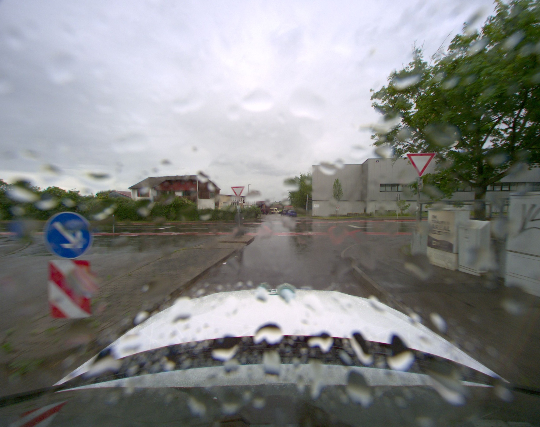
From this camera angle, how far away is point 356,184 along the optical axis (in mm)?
41519

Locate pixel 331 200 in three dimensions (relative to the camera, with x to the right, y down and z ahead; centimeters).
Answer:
(1221, -245, 4286)

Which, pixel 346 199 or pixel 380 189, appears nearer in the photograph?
pixel 380 189

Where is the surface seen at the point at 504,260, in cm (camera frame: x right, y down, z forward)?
(405, 83, 356)

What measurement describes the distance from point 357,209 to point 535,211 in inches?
1597

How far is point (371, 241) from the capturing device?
32.4ft

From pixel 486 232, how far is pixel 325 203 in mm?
39781

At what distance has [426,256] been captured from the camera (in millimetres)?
5356

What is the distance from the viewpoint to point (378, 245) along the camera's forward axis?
8895mm

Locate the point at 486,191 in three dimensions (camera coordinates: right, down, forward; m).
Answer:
(8.85, -0.85, 8.40)

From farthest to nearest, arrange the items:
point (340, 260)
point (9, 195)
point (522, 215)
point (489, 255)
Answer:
point (9, 195)
point (340, 260)
point (489, 255)
point (522, 215)

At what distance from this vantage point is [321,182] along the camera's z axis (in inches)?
1691

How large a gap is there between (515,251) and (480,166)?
7.39 meters

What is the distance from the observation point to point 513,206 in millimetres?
3420

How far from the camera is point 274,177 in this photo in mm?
12300

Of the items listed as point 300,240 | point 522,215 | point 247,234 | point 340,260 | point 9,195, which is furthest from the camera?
point 9,195

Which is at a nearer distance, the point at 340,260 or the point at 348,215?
the point at 340,260

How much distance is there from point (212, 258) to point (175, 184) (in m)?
39.7

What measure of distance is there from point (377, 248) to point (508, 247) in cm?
452

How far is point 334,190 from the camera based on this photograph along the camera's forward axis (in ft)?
114

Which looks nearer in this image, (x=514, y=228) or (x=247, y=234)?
(x=514, y=228)

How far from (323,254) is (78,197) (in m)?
40.8

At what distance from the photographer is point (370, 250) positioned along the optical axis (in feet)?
25.1
